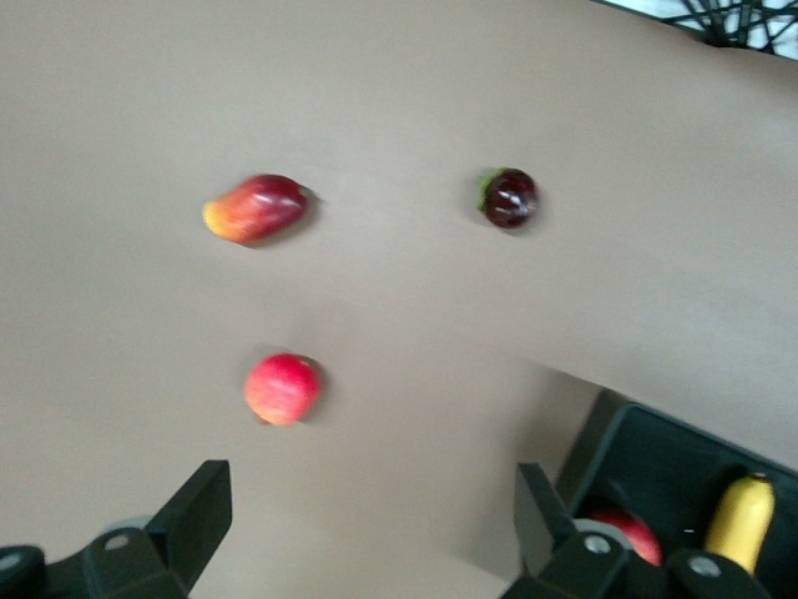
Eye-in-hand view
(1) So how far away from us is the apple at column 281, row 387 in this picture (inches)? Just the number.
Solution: 20.6
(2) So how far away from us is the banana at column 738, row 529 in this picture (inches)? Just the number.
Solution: 18.8
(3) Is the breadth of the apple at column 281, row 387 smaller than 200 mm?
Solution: yes
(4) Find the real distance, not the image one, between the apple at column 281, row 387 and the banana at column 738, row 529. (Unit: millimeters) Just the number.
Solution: 488
